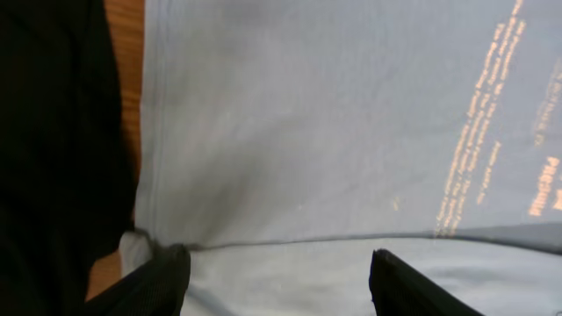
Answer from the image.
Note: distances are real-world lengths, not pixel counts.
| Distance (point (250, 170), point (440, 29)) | 17.5 centimetres |
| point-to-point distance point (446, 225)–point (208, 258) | 20.6 centimetres |
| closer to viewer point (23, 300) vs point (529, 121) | Point (23, 300) |
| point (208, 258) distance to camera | 22.4 centimetres |
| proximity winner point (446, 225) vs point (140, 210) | Point (140, 210) |
